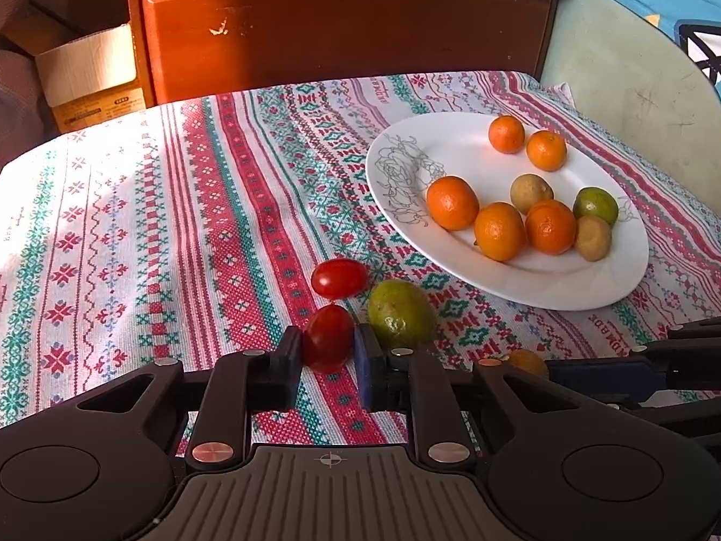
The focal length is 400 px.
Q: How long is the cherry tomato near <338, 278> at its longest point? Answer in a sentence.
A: In the real world, the longest dimension of the cherry tomato near <338, 278> is about 2.7 centimetres.
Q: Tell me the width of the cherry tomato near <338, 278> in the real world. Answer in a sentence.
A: Edge to edge, the cherry tomato near <338, 278> spans 1.9 centimetres.
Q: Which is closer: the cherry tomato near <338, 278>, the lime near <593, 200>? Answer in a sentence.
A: Of the cherry tomato near <338, 278> and the lime near <593, 200>, the shallower in depth is the cherry tomato.
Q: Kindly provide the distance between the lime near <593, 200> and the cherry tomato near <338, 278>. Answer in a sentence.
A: In the real scene, the lime near <593, 200> and the cherry tomato near <338, 278> are separated by 17.0 centimetres, point to point.
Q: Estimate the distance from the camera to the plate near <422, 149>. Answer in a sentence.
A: The z-distance from the camera to the plate near <422, 149> is 28.0 centimetres.
